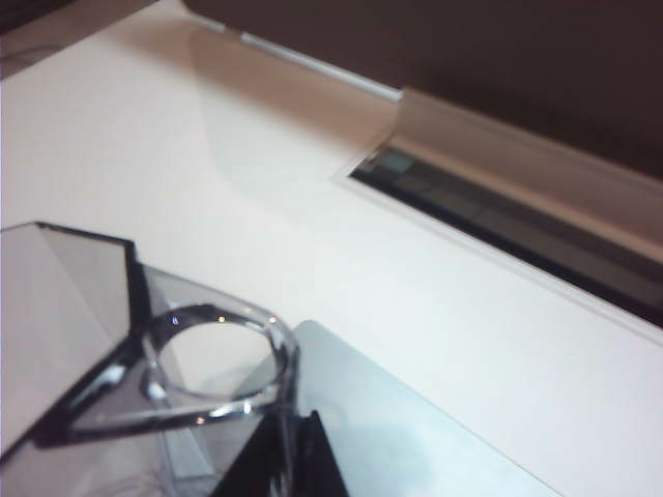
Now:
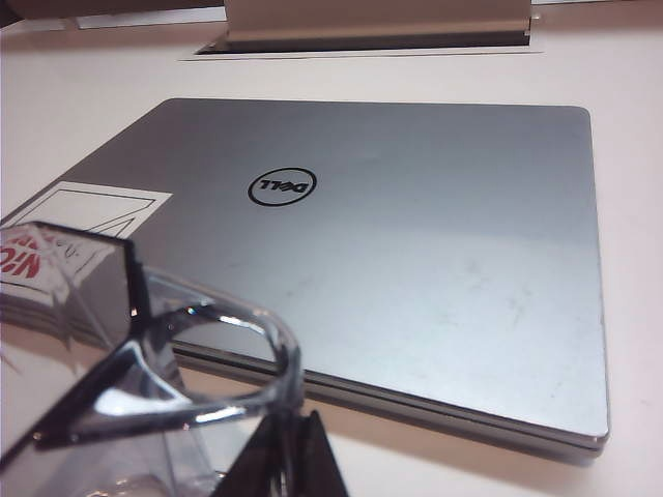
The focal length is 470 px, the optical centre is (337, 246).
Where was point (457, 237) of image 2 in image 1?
out of view
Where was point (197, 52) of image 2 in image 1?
[354, 171]
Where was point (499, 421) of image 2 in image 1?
out of view
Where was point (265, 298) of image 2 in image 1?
out of view
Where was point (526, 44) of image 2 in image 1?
out of view
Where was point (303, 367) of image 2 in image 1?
out of view
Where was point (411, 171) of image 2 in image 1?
out of view
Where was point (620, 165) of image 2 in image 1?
out of view
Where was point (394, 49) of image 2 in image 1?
[574, 273]
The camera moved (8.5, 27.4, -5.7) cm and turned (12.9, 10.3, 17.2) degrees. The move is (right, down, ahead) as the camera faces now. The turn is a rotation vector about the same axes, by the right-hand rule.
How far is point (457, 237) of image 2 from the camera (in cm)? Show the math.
Match in image 1: out of view, so can't triangulate
Estimated depth ≈ 21.8 cm
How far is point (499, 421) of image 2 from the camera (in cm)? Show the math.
Match in image 1: out of view, so can't triangulate
Estimated depth ≈ 15.2 cm
